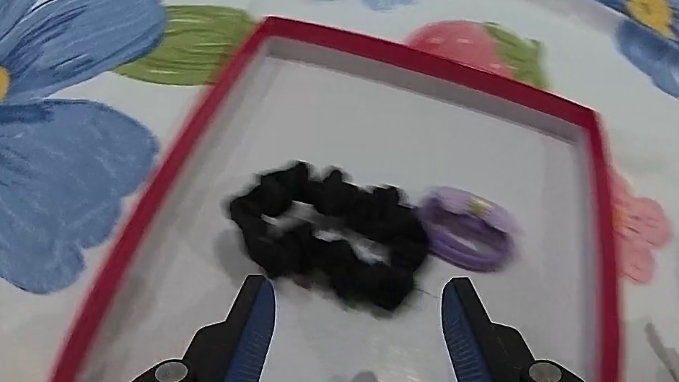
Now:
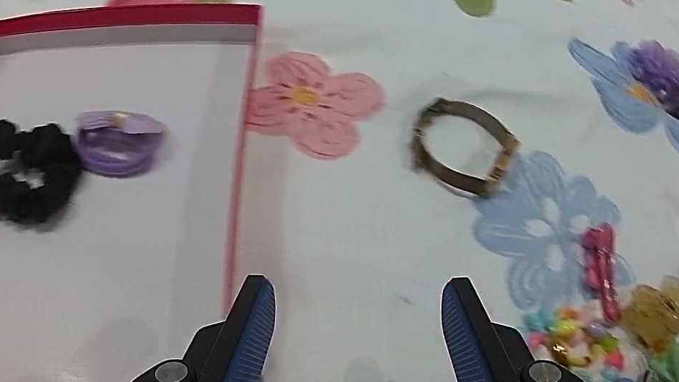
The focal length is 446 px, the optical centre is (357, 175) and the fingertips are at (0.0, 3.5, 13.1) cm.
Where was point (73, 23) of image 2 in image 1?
[380, 54]
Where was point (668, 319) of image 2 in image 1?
out of view
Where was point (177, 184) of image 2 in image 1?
[531, 290]
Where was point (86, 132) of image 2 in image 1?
[446, 213]
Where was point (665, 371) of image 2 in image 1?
out of view
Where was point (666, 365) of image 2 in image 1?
out of view
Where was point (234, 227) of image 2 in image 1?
[608, 351]
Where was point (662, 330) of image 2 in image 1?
out of view
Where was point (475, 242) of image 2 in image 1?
out of view
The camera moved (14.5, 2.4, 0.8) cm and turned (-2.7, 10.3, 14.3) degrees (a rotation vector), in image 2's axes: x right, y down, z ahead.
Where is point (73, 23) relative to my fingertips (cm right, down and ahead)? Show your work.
In image 1: (380, 54)
Lens distortion: too large to triangulate
Estimated depth ≈ 24.2 cm
Right of the camera ≈ -19.0 cm
Down from the camera ≈ -10.2 cm
Offset = (right, down, depth) − fingertips = (-19.0, -10.2, 24.2) − (0.0, 3.5, 13.1) = (-19.0, -13.7, 11.1) cm
Is that point where the fingertips would close? no
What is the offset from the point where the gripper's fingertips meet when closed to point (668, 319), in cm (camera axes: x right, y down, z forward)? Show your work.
In image 1: out of view, so can't triangulate
Estimated depth ≈ 18.6 cm
Right of the camera ≈ 16.6 cm
Down from the camera ≈ 7.7 cm
Offset = (right, down, depth) − fingertips = (16.6, 7.7, 18.6) − (0.0, 3.5, 13.1) = (16.6, 4.2, 5.5) cm
Is that point where the fingertips would close? no
